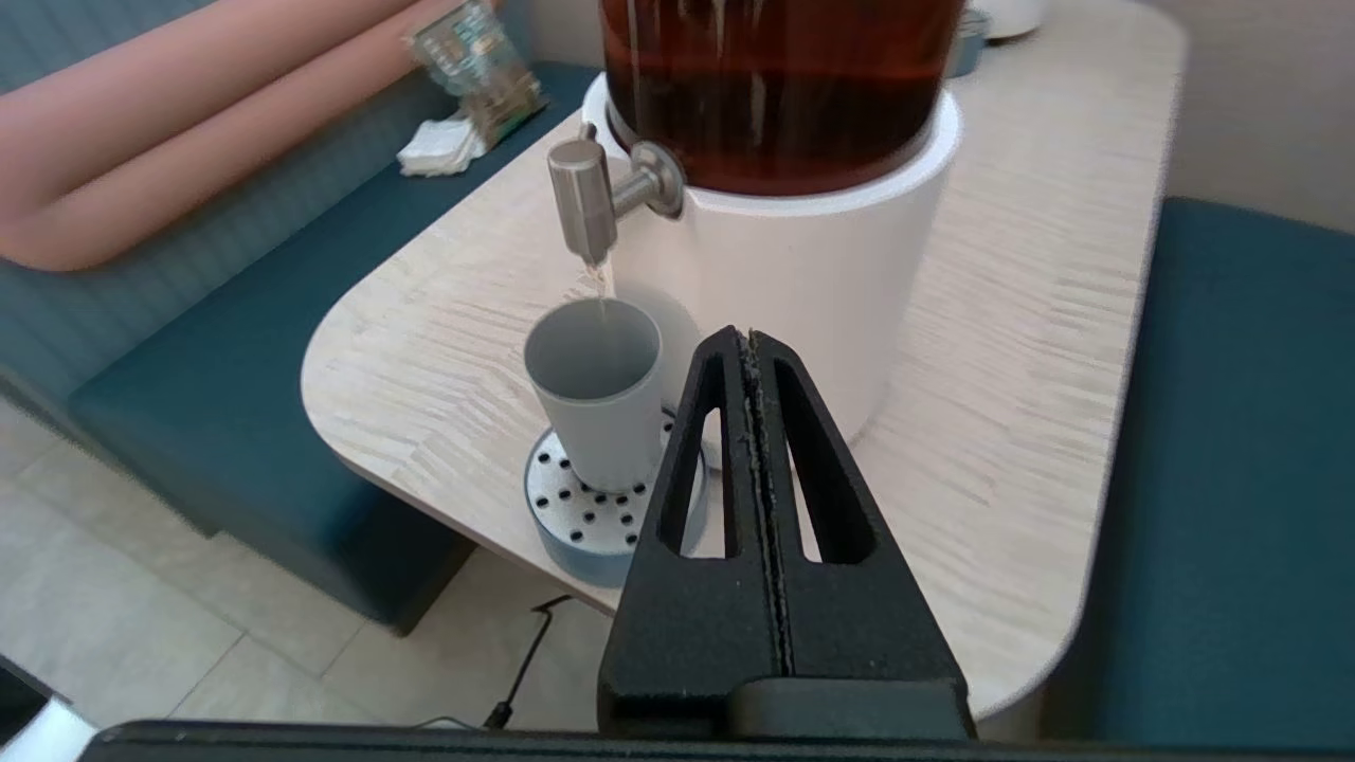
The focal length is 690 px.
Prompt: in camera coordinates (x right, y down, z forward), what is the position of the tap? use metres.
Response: (-0.038, -0.080, 0.303)

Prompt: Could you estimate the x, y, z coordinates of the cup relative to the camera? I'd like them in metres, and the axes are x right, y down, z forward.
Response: (-0.050, -0.023, 0.404)

